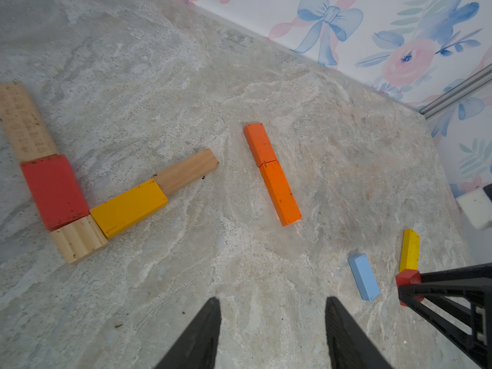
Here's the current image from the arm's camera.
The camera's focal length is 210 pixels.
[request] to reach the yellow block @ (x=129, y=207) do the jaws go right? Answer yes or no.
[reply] No.
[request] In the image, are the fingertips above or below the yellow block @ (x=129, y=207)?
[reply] Below.
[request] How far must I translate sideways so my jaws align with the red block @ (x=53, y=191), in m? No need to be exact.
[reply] Left by 0.19 meters.
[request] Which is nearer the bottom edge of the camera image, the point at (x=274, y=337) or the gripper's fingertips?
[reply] The point at (x=274, y=337).
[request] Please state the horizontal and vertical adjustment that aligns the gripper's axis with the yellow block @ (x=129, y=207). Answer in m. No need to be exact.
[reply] Left by 0.14 meters; down by 0.02 meters.
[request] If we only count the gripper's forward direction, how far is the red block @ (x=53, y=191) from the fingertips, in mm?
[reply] Roughly 98 millimeters.
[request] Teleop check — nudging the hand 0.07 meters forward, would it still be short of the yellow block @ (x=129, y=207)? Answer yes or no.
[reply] Yes.
